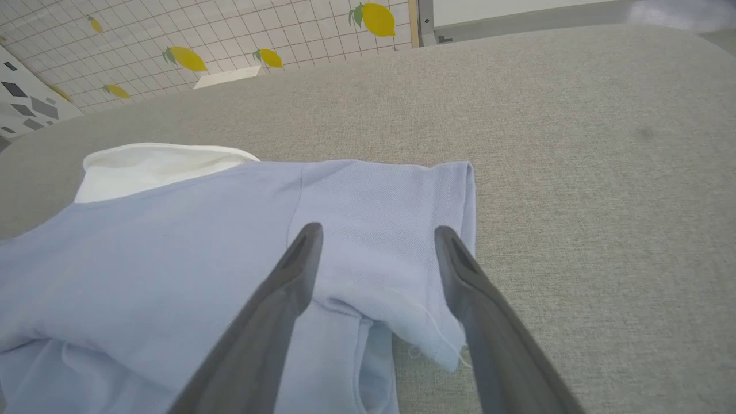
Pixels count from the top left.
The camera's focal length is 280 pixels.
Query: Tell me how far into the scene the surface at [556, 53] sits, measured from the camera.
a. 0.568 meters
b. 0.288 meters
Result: b.
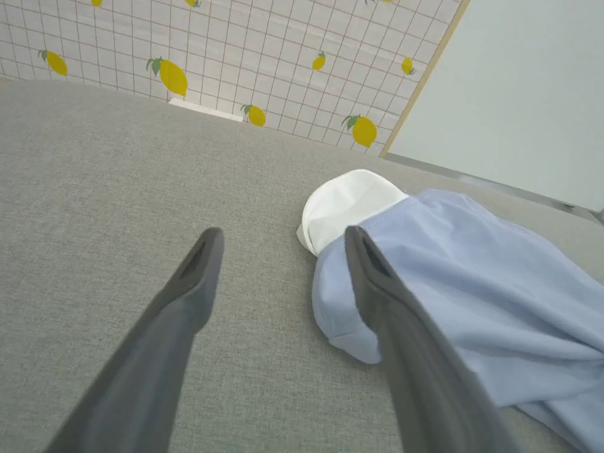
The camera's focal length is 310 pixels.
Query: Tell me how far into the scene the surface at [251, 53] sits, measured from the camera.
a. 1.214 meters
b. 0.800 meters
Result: b.
